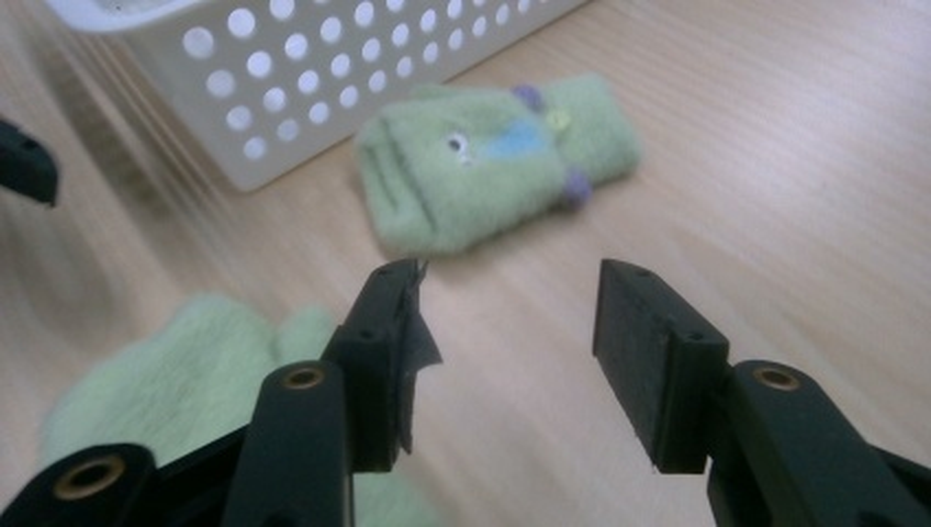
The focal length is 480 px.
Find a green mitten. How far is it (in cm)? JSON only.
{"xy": [477, 157], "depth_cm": 18.5}
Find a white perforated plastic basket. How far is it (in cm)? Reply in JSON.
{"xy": [273, 71], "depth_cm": 17.3}
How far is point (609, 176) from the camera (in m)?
0.20
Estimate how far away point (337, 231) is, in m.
0.20
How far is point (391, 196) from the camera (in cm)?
18.7
